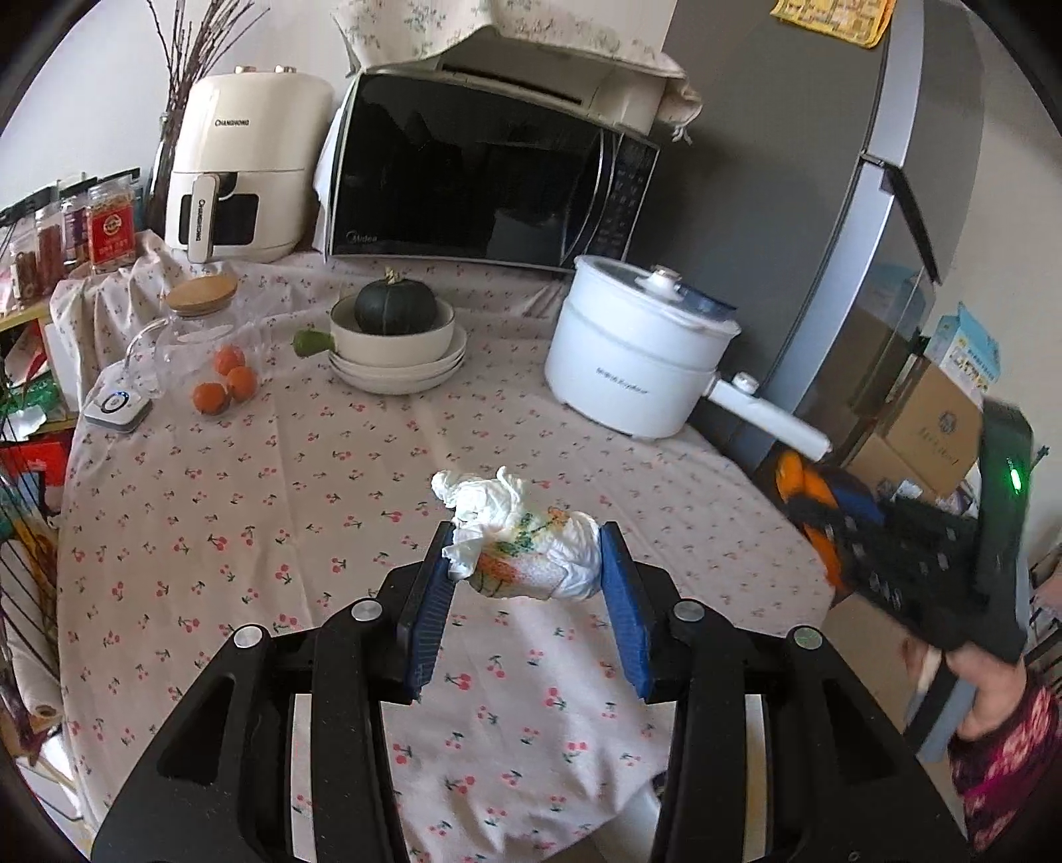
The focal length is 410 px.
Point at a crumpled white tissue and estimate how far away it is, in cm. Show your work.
Location: (525, 548)
Opposite edges: (453, 533), (598, 533)
Span in the image = 598 - 453 = 145 px
Actual span: about 4.2 cm
Distance from the camera = focal length * actual span / span in the image = 410 * 4.2 / 145 = 11.9 cm
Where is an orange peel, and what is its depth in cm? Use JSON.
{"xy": [800, 488], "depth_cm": 20.6}
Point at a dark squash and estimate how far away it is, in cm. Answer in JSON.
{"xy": [395, 307], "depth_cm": 42.4}
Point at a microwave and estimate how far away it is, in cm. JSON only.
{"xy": [478, 173], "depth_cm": 44.5}
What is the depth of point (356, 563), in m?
0.278
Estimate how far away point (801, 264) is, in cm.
48.9
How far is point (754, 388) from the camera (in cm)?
48.5
